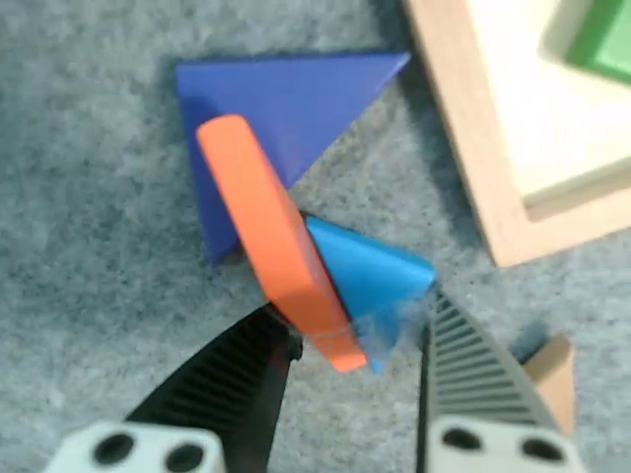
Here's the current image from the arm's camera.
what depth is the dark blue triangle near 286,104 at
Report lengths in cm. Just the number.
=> 9.2
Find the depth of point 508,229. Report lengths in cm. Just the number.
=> 10.0
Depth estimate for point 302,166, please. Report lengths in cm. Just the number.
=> 9.6
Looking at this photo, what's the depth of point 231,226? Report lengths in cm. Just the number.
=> 10.5
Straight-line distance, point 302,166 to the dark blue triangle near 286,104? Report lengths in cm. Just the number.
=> 1.3
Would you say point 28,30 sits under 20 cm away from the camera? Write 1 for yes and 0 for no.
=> 1
